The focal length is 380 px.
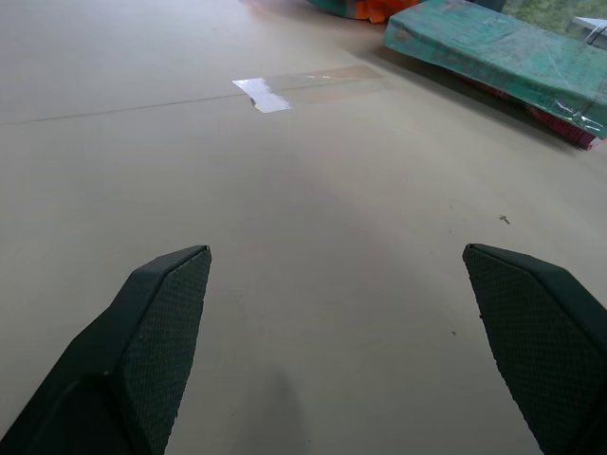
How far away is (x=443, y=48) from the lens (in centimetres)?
36.7

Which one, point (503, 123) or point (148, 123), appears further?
point (503, 123)

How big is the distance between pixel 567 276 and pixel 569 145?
38.8cm

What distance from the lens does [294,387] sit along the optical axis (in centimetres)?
13.8

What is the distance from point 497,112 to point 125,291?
0.429 metres

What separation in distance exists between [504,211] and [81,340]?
0.269 m

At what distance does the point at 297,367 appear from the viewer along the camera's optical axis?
5.64 inches

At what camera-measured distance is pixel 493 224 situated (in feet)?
0.810

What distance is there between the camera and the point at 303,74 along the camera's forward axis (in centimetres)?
35.1

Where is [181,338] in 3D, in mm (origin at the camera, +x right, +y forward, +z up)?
(-26, 80, -23)

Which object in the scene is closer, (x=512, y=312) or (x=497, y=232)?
(x=512, y=312)

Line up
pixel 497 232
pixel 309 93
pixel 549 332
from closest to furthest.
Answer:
pixel 549 332
pixel 497 232
pixel 309 93

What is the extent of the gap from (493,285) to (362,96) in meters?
0.292

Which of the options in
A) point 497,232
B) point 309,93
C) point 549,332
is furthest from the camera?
point 309,93

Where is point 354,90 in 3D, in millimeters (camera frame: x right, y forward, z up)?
(48, 351, 132)

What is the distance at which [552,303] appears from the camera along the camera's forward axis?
68mm

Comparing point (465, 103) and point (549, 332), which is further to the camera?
point (465, 103)

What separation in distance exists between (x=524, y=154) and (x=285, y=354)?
1.030 feet

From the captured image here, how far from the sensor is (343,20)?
498mm

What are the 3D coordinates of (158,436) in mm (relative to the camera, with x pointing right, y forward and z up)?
(-26, 67, -38)

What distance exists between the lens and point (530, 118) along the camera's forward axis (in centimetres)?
40.7

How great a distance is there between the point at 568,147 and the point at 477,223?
21.8 cm

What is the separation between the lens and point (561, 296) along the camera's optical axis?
0.068 m
